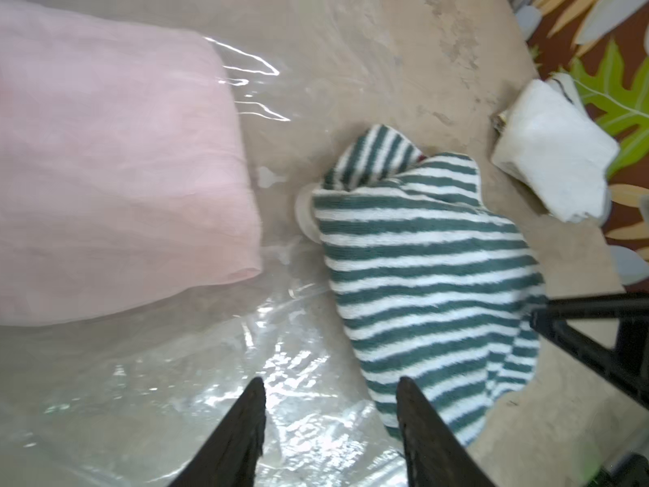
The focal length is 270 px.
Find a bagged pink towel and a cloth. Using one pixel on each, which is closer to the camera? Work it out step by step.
Bagged pink towel: at (82, 98), depth: about 17.7 cm
Cloth: at (555, 151), depth: about 37.2 cm
Compare the depths: 17.7 < 37.2
Answer: bagged pink towel
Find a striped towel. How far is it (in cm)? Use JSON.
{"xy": [436, 283], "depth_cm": 20.4}
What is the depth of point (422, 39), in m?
0.398
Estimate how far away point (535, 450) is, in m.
0.297
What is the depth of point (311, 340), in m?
0.232
